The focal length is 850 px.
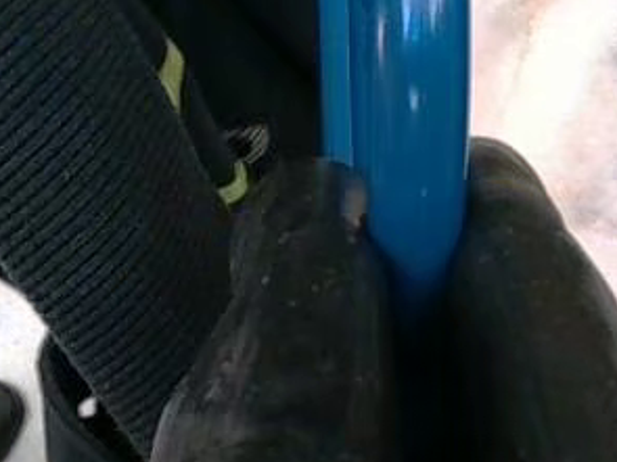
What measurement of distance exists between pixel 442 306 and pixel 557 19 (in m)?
0.822

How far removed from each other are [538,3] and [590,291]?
2.729 ft

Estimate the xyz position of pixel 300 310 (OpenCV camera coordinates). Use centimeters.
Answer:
(-0.1, 0.6, 6.2)

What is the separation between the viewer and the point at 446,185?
0.239 feet

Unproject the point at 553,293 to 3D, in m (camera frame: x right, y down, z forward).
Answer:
(0.019, 0.005, 0.063)

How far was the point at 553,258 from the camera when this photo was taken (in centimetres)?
6.7

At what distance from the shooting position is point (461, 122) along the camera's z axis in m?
0.074

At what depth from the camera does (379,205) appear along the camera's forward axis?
0.240ft

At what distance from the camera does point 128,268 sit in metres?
0.099

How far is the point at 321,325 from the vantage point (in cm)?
6.1

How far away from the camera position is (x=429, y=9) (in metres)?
0.073

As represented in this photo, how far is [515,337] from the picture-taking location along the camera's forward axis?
0.061m

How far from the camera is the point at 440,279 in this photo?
7.3 centimetres

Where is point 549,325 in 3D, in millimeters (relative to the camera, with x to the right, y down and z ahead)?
(18, 7, 61)
